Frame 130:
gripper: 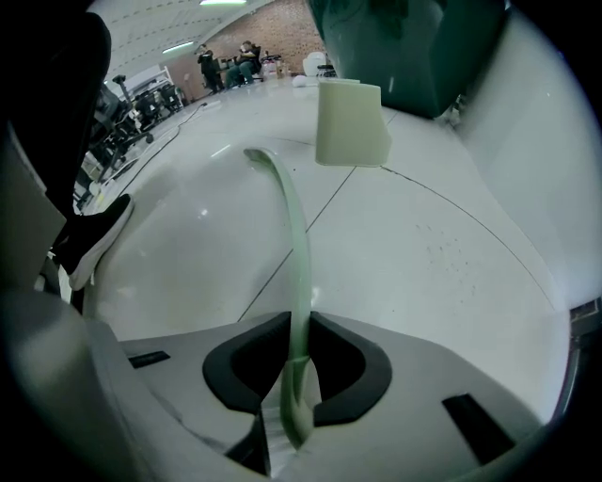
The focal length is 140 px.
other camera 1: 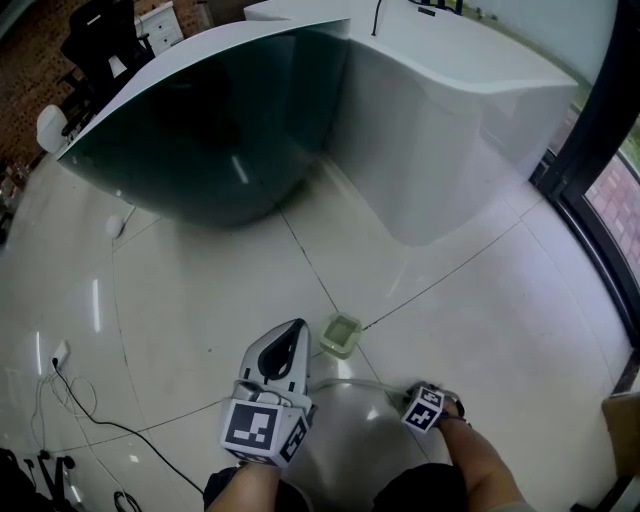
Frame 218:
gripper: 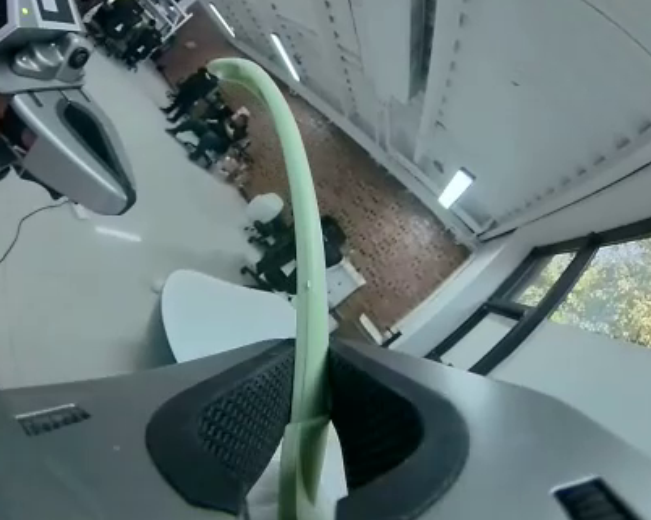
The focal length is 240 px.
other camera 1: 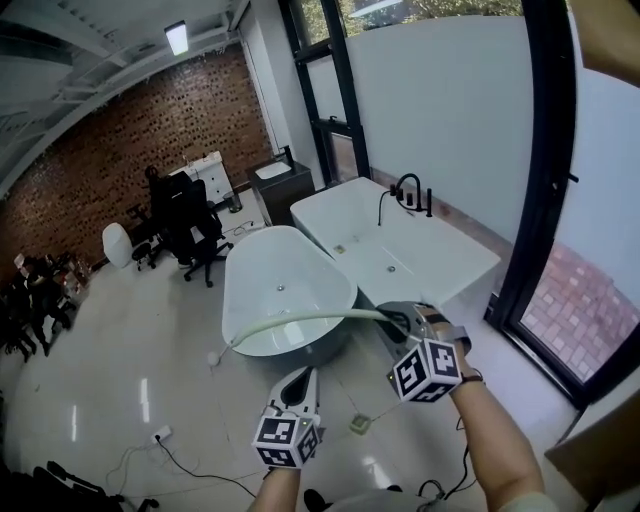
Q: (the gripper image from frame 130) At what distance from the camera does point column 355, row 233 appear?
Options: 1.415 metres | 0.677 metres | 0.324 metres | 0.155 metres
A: 0.155 metres
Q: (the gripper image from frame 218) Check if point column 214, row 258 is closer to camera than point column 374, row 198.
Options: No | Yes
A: Yes
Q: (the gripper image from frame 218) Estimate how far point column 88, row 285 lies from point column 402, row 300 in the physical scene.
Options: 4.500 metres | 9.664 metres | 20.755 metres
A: 4.500 metres
